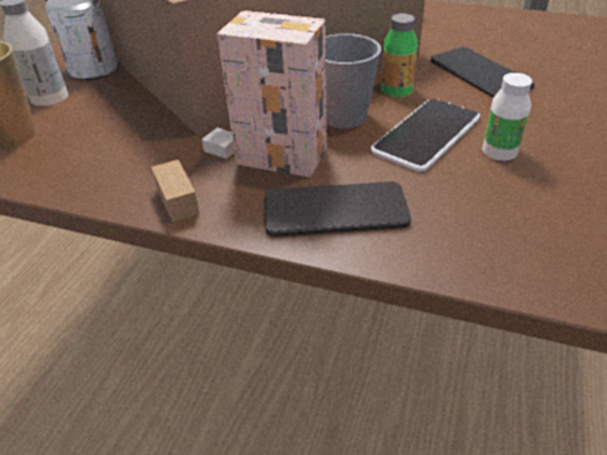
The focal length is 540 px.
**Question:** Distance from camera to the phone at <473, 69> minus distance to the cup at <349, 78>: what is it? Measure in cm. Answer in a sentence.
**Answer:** The range offset of the phone at <473, 69> beyond the cup at <349, 78> is 15.8cm.

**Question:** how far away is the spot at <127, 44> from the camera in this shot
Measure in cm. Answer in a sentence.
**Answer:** The spot at <127, 44> is at a depth of 81.4cm.

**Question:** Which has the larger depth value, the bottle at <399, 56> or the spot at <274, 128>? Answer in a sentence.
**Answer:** Seen from the camera, of the bottle at <399, 56> and the spot at <274, 128> the further one is the bottle at <399, 56>.

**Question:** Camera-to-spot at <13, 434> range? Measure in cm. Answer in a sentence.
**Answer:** The spot at <13, 434> lies at roughly 121.0cm from the camera.

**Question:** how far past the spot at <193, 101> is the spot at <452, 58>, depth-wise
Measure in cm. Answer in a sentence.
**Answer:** How much farther the spot at <452, 58> is than the spot at <193, 101> from the camera: 16.5cm.

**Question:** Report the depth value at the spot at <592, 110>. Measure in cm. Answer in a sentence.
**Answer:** The spot at <592, 110> appears at a camera distance of 73.4cm.

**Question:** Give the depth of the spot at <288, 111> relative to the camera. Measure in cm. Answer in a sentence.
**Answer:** The spot at <288, 111> appears at a camera distance of 59.1cm.

